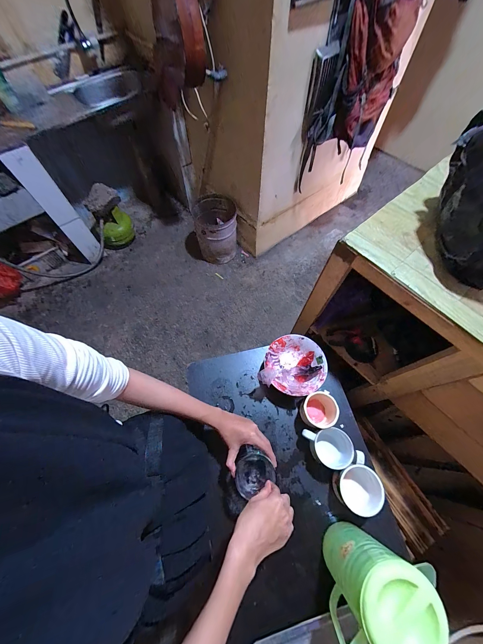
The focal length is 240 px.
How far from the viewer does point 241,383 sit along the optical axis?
0.638m

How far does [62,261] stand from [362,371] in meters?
1.986

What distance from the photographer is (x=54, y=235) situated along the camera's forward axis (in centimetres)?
156.5

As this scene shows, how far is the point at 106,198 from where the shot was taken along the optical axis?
1.556 metres

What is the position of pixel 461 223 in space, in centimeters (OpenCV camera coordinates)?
(37.5, -16.7, 40.6)

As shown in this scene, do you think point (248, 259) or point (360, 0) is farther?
point (248, 259)

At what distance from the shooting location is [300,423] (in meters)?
0.592

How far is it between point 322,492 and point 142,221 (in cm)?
201.4

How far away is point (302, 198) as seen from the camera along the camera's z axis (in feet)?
5.574

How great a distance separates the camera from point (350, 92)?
3.801 feet

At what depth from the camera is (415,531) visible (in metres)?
0.595

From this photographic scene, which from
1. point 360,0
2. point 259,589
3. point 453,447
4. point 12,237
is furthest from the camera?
point 12,237

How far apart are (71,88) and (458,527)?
2538 mm

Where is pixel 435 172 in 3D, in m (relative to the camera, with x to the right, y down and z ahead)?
(0.475, -0.366, 0.583)

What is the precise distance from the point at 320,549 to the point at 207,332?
112.2 centimetres

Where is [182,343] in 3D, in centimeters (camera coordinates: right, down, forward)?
(-35.9, 13.3, 145.6)

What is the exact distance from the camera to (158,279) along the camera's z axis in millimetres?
1680

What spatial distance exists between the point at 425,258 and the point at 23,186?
1.887 meters

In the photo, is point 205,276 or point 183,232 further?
point 183,232

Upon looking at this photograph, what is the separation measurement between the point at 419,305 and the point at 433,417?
1.088 ft

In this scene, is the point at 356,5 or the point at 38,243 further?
the point at 38,243

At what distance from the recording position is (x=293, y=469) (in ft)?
1.816

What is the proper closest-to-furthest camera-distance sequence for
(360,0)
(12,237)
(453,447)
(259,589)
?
(259,589), (453,447), (360,0), (12,237)
